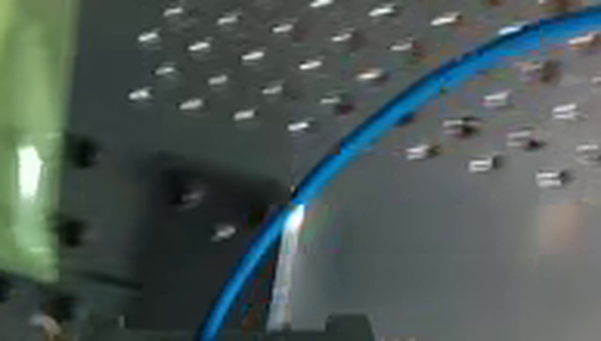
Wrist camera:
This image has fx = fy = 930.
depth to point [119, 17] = 13.0 inches
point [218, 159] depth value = 12.7 inches
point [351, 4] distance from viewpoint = 12.1 inches
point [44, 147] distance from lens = 13.4 inches
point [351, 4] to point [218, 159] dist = 2.7 inches
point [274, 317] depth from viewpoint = 12.5 inches
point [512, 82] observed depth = 11.6 inches
